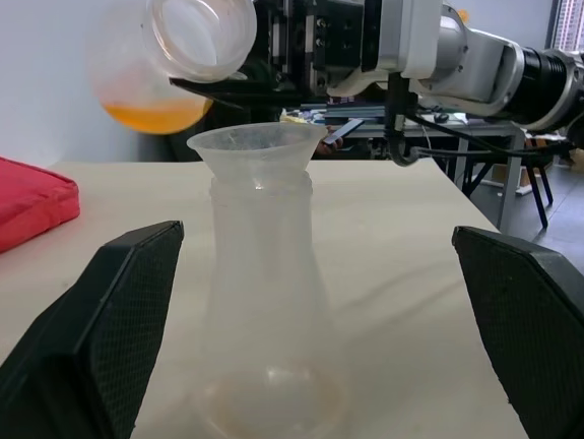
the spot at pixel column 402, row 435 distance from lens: 19.9 cm.
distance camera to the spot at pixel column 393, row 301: 31.9 cm.
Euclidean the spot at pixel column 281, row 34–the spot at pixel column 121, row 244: 17.3 cm.
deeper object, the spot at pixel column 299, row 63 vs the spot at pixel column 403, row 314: The spot at pixel column 403, row 314.
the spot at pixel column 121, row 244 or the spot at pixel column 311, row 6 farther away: The spot at pixel column 311, row 6.
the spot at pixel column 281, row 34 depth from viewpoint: 21.3 cm.
